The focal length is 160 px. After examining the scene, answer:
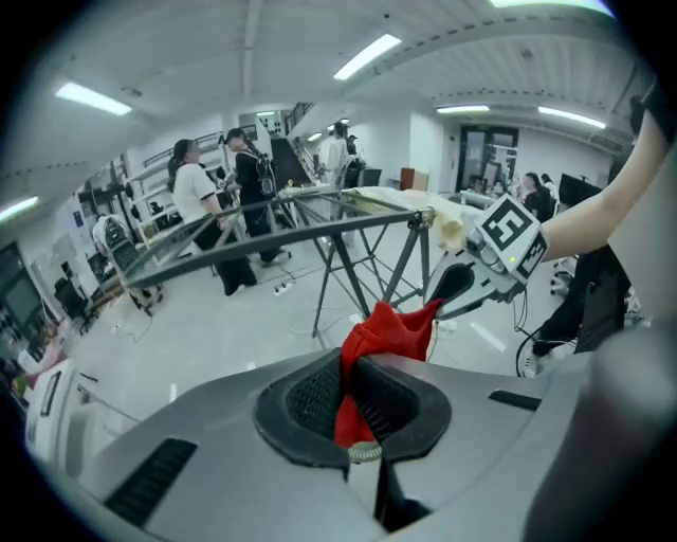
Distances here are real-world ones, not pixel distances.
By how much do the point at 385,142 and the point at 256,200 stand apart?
4.081 meters

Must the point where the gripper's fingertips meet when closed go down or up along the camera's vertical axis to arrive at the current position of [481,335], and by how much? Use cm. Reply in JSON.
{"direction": "down", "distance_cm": 43.3}

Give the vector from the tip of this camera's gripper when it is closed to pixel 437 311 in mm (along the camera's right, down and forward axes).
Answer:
(134, 12, 113)

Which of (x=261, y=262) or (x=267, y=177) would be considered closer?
(x=267, y=177)

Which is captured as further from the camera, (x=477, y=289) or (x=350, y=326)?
(x=350, y=326)

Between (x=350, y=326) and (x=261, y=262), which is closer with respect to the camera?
(x=350, y=326)

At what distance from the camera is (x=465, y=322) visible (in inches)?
40.93

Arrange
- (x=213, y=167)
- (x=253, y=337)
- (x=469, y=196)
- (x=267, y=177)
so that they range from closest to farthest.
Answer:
1. (x=253, y=337)
2. (x=267, y=177)
3. (x=469, y=196)
4. (x=213, y=167)

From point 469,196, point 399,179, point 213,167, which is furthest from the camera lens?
point 399,179

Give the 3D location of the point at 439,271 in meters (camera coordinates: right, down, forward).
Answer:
(0.158, 0.004, 0.246)

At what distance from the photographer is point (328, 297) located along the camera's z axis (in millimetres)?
1419

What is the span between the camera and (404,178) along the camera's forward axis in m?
3.662

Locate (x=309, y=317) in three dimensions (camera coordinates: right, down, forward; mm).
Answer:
(-288, 389, 1253)

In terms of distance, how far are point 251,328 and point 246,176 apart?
1.418 m

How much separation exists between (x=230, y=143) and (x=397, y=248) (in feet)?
7.483

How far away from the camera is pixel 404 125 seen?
2994mm

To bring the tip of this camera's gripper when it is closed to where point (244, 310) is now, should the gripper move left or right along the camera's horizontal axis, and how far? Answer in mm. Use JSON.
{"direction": "left", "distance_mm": 943}

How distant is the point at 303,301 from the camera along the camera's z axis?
4.623 ft

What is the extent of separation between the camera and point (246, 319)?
1.253 m

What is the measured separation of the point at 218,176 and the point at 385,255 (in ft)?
10.227

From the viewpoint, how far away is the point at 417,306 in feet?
4.060

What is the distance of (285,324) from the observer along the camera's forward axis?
1.198 metres

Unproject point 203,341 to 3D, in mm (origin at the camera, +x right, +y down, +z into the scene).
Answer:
(-1205, 618, 1040)

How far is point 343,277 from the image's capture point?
165.0 centimetres

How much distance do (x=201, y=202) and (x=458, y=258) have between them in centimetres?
159.9

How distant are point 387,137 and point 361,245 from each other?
3.554m

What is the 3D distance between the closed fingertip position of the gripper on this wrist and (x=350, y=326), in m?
1.100
